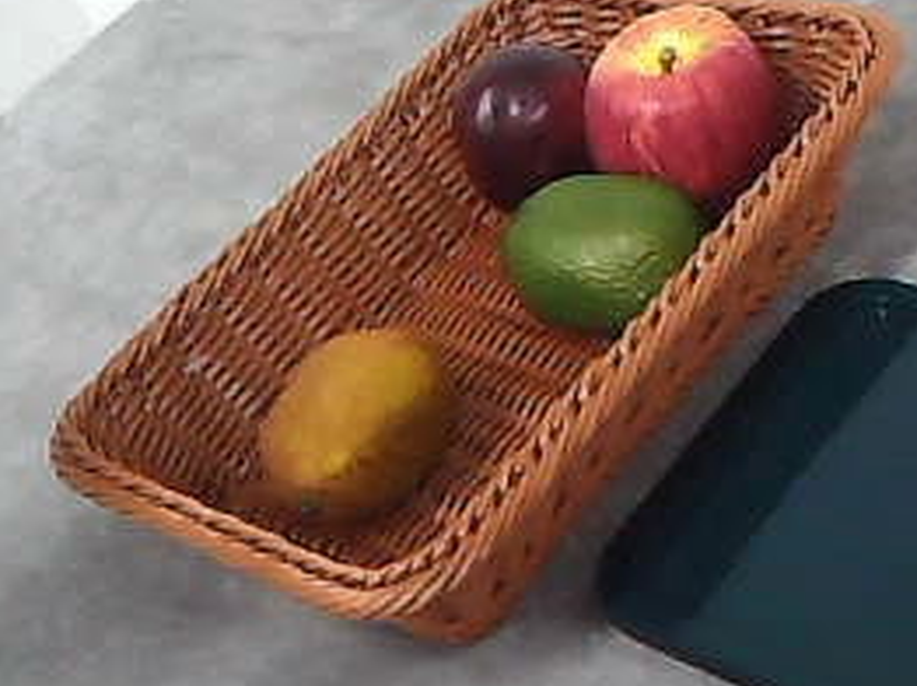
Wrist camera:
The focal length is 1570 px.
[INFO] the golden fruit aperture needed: 0.06 meters
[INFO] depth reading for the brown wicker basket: 0.58 meters
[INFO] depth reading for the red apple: 0.54 meters
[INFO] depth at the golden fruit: 0.51 meters
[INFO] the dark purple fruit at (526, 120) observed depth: 0.57 meters
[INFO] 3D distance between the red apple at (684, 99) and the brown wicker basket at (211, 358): 0.19 meters
